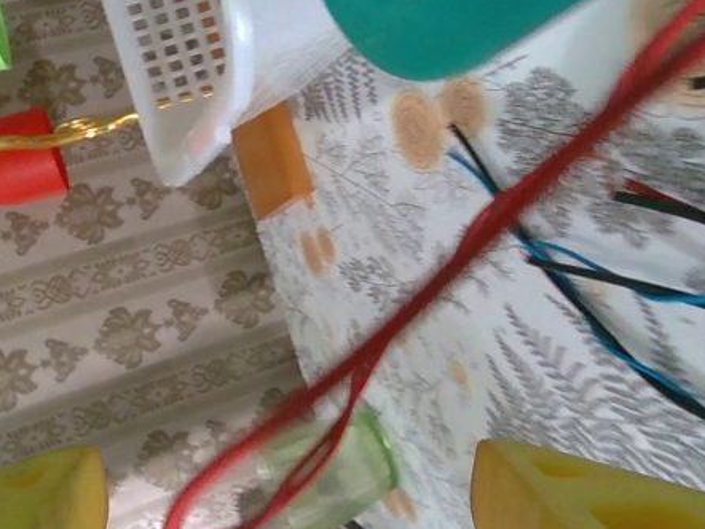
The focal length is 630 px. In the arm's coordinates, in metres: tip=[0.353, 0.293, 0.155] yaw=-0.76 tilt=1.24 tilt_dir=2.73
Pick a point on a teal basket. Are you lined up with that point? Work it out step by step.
Teal basket: pixel (417, 8)
Where the gripper would land if it went straight down: right of the picture
Gap right in the picture ≈ -0.033 m
Gap up in the picture ≈ 0.053 m
Picture right, in the arm's axes = (cos(yaw), sin(yaw)) = (cos(-0.76), sin(-0.76)) = (0.725, -0.689)
Picture up, in the arm's axes = (-sin(yaw), cos(yaw)) = (0.689, 0.725)
Move = gap right × picture right + gap up × picture up = -0.033 × (0.725, -0.689) + 0.053 × (0.689, 0.725) = (0.013, 0.061) m
New position = tip + move = (0.353, 0.293) + (0.013, 0.061) = (0.366, 0.354) m
Distance to move = √(0.013² + 0.061²) = 0.062 m
Lined up (within 0.02 m)? 0.062 ≥ 0.02, so no
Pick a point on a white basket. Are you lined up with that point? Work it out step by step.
White basket: pixel (169, 15)
Where the gripper would land if it went straight down: right of the picture
Gap right in the picture ≈ -0.327 m
Gap up in the picture ≈ -0.072 m
Picture right, in the arm's axes = (cos(yaw), sin(yaw)) = (cos(-0.76), sin(-0.76)) = (0.725, -0.689)
Picture up, in the arm's axes = (-sin(yaw), cos(yaw)) = (0.689, 0.725)
Move = gap right × picture right + gap up × picture up = -0.327 × (0.725, -0.689) + (-0.072) × (0.689, 0.725) = (-0.287, 0.173) m
New position = tip + move = (0.353, 0.293) + (-0.287, 0.173) = (0.066, 0.466) m
Distance to move = √((-0.287)² + 0.173²) = 0.335 m
Lined up (within 0.02 m)? 0.335 ≥ 0.02, so no
